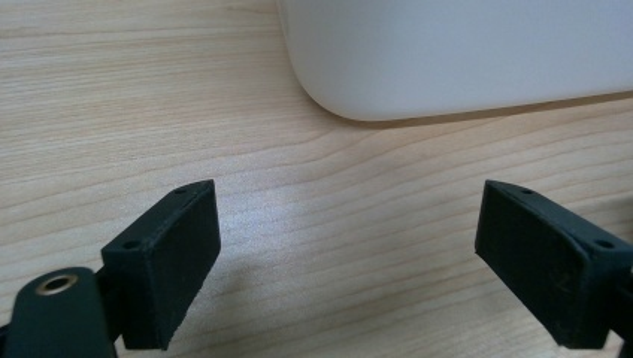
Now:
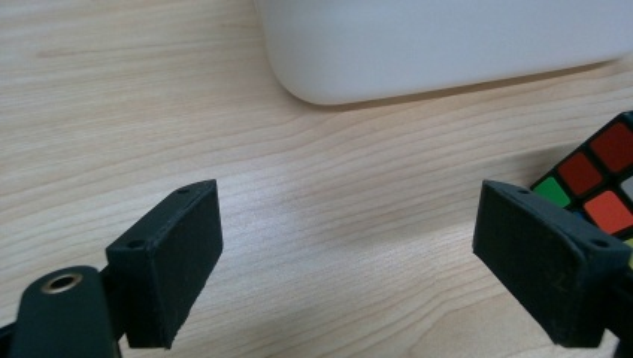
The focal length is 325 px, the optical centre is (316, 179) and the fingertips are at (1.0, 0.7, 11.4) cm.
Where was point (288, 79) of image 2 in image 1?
[315, 85]
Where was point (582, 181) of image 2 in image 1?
out of view
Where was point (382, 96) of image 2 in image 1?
[432, 113]
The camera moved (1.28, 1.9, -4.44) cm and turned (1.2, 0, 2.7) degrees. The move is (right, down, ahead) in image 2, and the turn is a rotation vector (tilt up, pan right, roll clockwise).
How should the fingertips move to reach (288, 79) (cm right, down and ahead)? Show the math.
Same point in image 1: (315, 85)
Lens distortion: small
Corrected for the turn = (315, 85) rotated by (-1.2, 0, -2.7) degrees = (311, 92)
Disparity in x = 311 - 288 = 23 px
Pixels from centre = 311 - 316 = -5 px
Depth = (focal length × move right - pixels from centre × move ahead) / disparity = (325 × 1.28 - (-5) × (-4.44)) / 23 = (416 - 22.2) / 23 = 393.8 / 23 = 17.1 cm
Right of the camera = (x - centre x) × depth / focal length = (288 - 316) × 17.1 / 325 = -1.5 cm
Down from the camera = (y - centre y) × depth / focal length = (79 - 179) × 17.1 / 325 = -5.3 cm
From the fingertips = (right, down, depth) - fingertips = (-1.5, -5.3, 17.1) - (1.0, 0.7, 11.4) = (-2.5, -6.0, 5.7) cm
Between the fingers? no
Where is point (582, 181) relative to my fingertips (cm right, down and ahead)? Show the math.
Same point in image 1: out of view, so can't triangulate
Estimated depth ≈ 13.5 cm
Right of the camera ≈ 11.2 cm
Down from the camera ≈ 0.1 cm
From the fingertips = (right, down, depth) - fingertips = (11.2, 0.1, 13.5) - (1.0, 0.7, 11.4) = (10.2, -0.6, 2.1) cm
Between the fingers? no
